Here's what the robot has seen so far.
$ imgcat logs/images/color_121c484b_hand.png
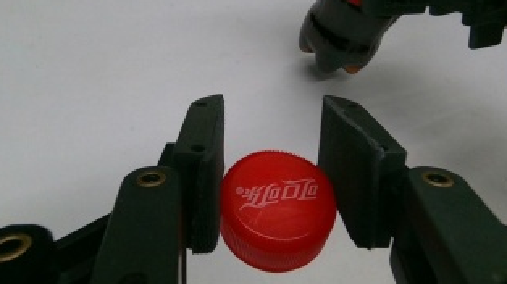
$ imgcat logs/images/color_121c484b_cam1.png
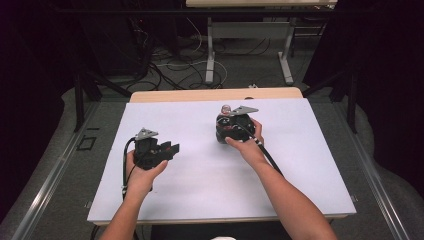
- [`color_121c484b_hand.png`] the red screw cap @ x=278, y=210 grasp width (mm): 30
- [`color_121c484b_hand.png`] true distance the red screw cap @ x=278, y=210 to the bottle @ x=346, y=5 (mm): 191
